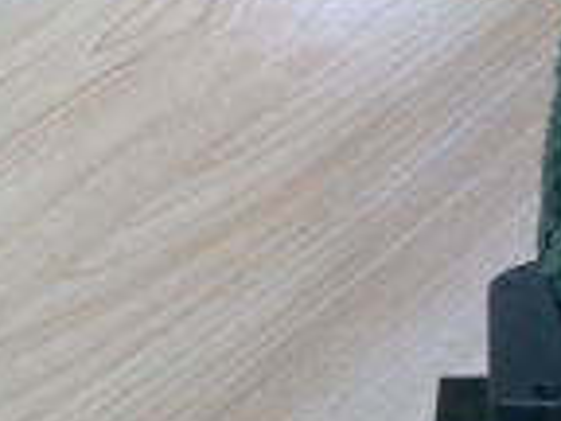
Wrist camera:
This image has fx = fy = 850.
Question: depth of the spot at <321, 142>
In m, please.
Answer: 0.198

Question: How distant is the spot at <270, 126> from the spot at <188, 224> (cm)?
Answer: 3.0

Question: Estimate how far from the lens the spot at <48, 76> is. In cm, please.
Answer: 23.0

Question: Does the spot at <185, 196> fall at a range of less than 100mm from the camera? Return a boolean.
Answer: False

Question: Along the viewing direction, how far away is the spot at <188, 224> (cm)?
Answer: 19.5

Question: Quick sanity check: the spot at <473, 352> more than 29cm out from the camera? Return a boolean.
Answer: False

